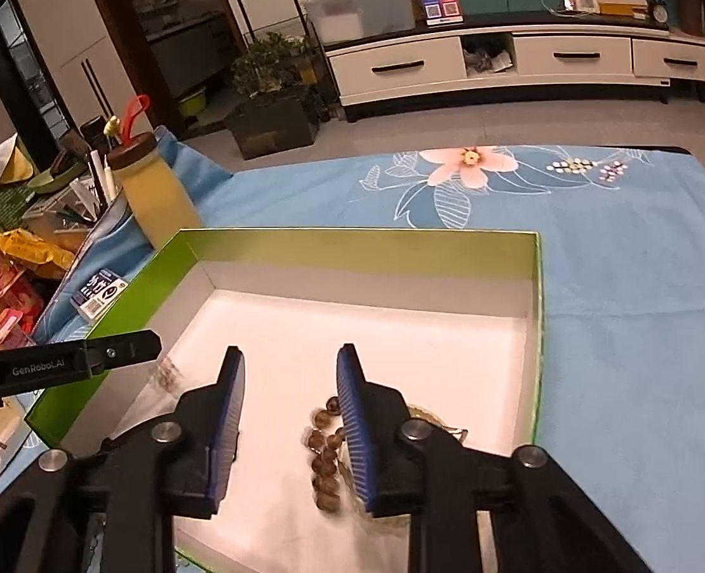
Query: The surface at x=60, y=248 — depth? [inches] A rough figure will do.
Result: Close to 18 inches.
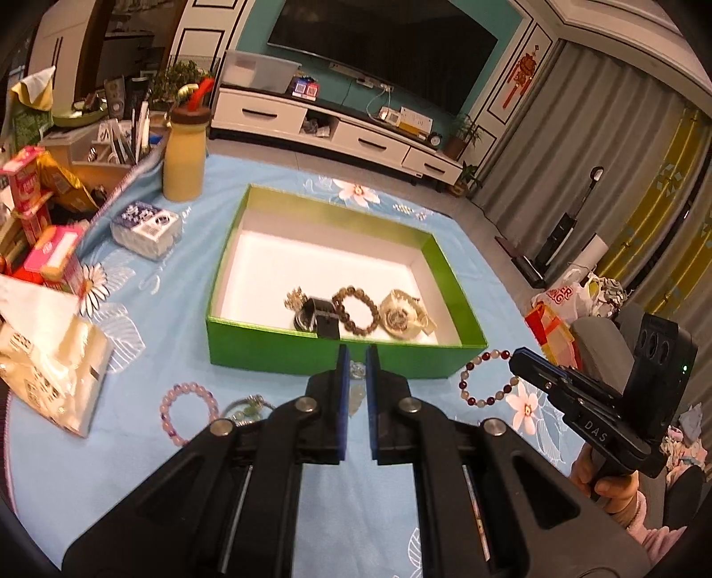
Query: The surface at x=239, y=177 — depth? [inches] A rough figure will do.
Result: Close to 17 inches.
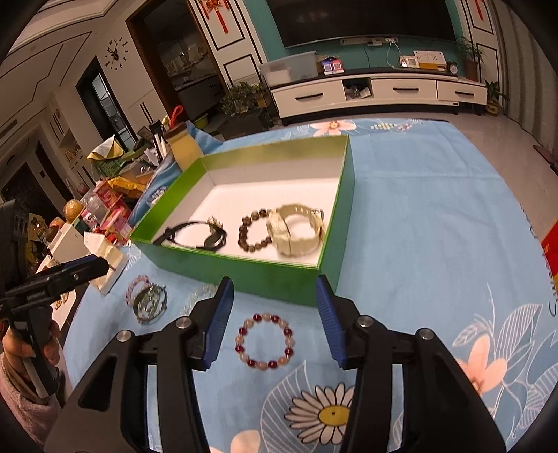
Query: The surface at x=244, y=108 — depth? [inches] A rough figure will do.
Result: Close to 72 inches.
